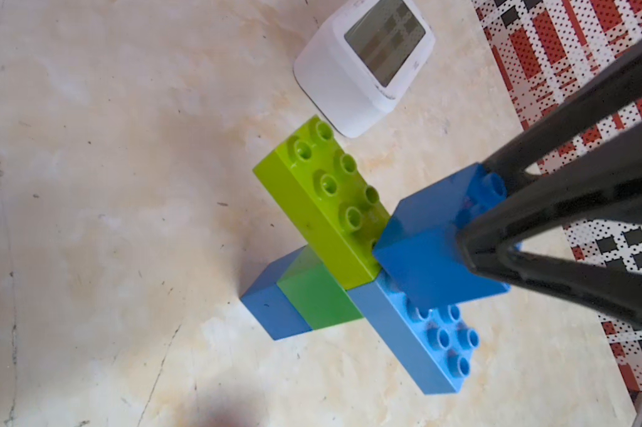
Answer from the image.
Is `depth(the white clock) - depth(the green brick at [306, 172])` positive or negative? Answer: Positive.
To make 'the white clock is ___ the camera than the green brick at [306, 172]' false, which would you put in the blank, closer to or farther from? Answer: Closer to.
